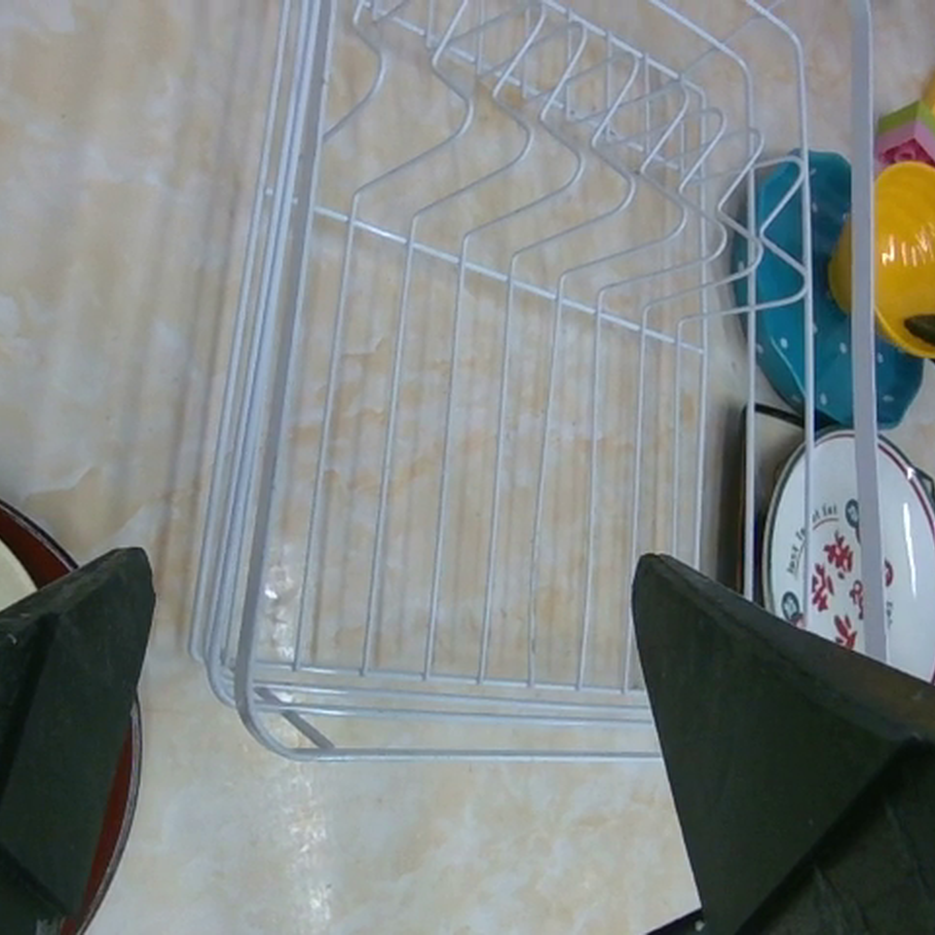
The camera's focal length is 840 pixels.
fingertips to the dish rack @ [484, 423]: 0.281 meters
